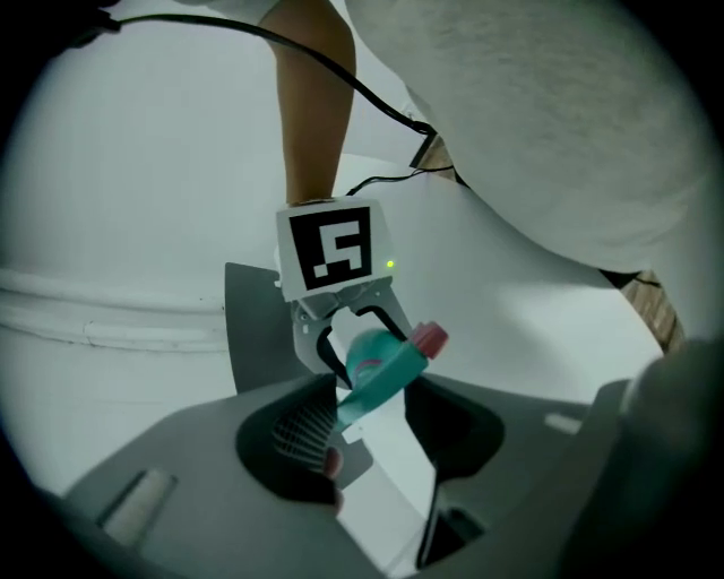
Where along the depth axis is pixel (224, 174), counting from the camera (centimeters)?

Approximately 47.6 cm.

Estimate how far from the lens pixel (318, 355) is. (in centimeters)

16.1 cm.

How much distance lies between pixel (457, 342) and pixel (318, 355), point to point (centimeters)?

That's roughly 23.2 cm.

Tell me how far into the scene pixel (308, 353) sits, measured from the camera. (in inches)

It's about 6.2 in away.

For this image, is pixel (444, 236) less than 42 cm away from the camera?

Yes.

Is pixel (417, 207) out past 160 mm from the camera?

Yes.

